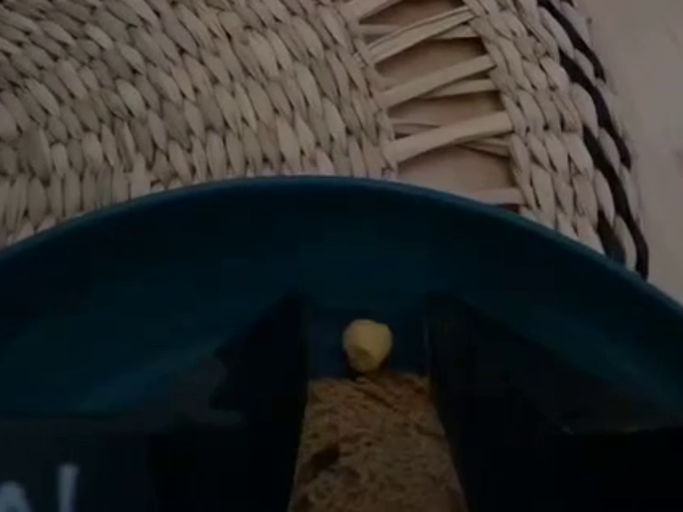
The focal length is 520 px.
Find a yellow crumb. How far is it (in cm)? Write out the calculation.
Position in the image: (367, 342)
Endpoints: (367, 320), (367, 373)
Apparent size = 373 − 320 = 53 px
Real size ≈ 1.0 cm
Depth = focal length × real size / apparent size = 520 × 1.0 / 53 = 9.8 cm
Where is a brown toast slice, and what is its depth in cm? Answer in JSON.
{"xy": [364, 451], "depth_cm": 9.6}
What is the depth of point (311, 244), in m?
0.10
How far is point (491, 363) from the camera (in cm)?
7.4
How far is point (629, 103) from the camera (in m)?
0.14
